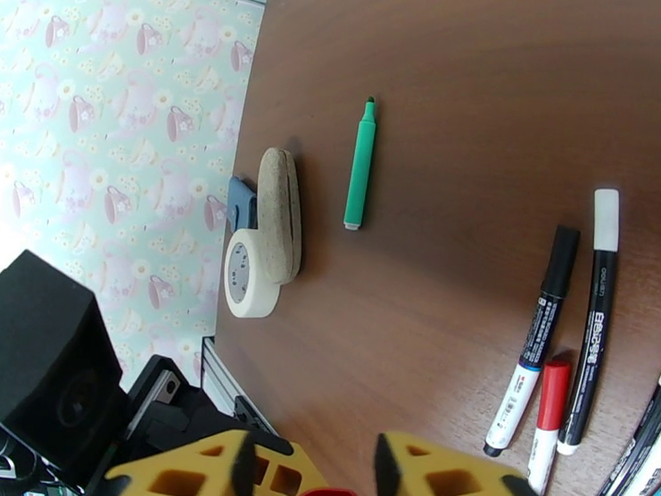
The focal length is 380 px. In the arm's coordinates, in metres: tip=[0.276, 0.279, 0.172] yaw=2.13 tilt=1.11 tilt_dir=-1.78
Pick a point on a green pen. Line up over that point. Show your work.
Green pen: at (361, 164)
Where the gripper would land: (548, 370)
Gap right in the image ≈ -0.150 m
Gap up in the image ≈ 0.169 m
Image right, in the arm's axes = (cos(yaw), sin(yaw)) = (cos(2.13), sin(2.13)) = (-0.531, 0.848)
Image up, in the arm's axes = (-sin(yaw), cos(yaw)) = (-0.848, -0.531)
Move = gap right · image right + gap up · image up = -0.150 · (-0.531, 0.848) + 0.169 · (-0.848, -0.531) = (-0.064, -0.217) m
Goal = tip + move = (0.276, 0.279) + (-0.064, -0.217) = (0.212, 0.062) m
Length of the move = √((-0.064)² + (-0.217)²) = 0.226 m
Lined up before the move (within 0.02 m)? 0.226 ≥ 0.02, so no
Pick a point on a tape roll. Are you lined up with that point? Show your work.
Tape roll: at (249, 273)
Where the gripper would land: (548, 370)
Gap right in the image ≈ -0.361 m
Gap up in the image ≈ 0.100 m
Image right, in the arm's axes = (cos(yaw), sin(yaw)) = (cos(2.13), sin(2.13)) = (-0.531, 0.848)
Image up, in the arm's axes = (-sin(yaw), cos(yaw)) = (-0.848, -0.531)
Move = gap right · image right + gap up · image up = -0.361 · (-0.531, 0.848) + 0.100 · (-0.848, -0.531) = (0.107, -0.359) m
Goal = tip + move = (0.276, 0.279) + (0.107, -0.359) = (0.383, -0.080) m
Length of the move = √(0.107² + (-0.359)²) = 0.375 m
Lined up (within 0.02 m)? 0.375 ≥ 0.02, so no
